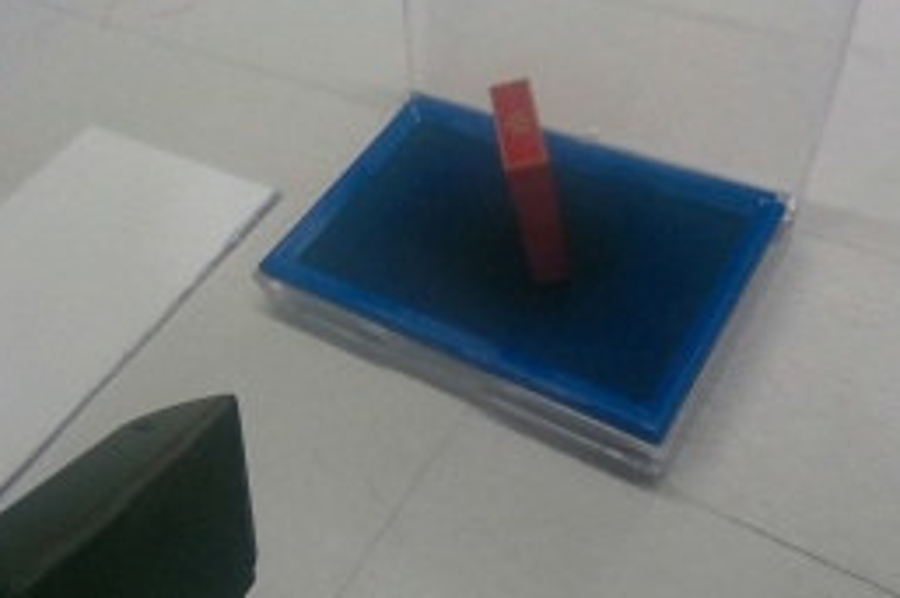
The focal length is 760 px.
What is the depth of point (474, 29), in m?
0.244
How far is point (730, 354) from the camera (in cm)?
20.4
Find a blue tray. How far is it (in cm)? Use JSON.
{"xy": [341, 257], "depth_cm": 22.5}
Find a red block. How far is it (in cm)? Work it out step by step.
Pixel: (534, 176)
Edge pixels: (509, 81), (550, 280)
Apparent size = √((550 - 509)² + (280 - 81)²) = 203 px
Physical size ≈ 5.1 cm
Distance from the camera = focal length · physical size / apparent size = 760 · 5.1 / 203 = 19.1 cm
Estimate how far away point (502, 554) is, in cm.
18.6
